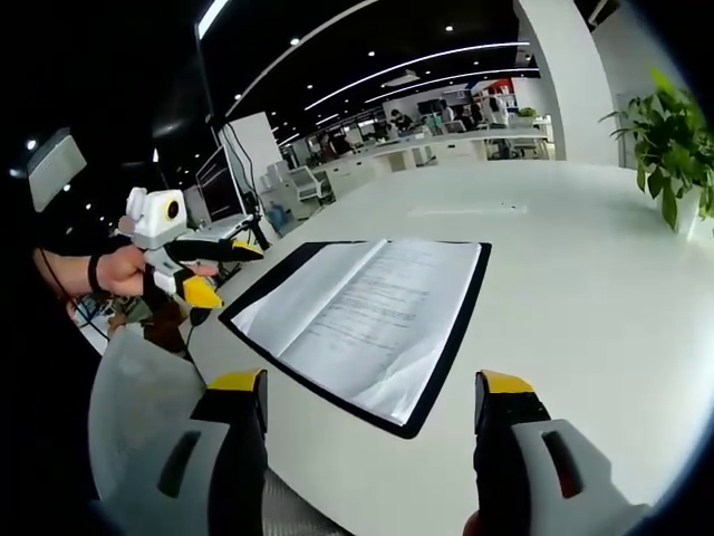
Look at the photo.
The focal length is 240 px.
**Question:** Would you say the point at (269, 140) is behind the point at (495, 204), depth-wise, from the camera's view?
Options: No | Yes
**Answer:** Yes

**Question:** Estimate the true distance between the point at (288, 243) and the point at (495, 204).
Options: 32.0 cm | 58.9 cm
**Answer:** 58.9 cm

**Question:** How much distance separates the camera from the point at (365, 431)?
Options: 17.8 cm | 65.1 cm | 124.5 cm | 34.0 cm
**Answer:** 17.8 cm

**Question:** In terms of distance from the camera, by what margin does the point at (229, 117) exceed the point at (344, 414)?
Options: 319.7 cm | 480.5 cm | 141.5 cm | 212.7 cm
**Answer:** 319.7 cm

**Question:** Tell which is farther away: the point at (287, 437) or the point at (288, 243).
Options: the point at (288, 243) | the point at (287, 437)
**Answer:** the point at (288, 243)

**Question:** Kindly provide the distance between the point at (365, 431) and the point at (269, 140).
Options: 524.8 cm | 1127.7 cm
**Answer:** 524.8 cm

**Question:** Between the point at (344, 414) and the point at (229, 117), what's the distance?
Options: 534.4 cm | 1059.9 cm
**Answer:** 534.4 cm

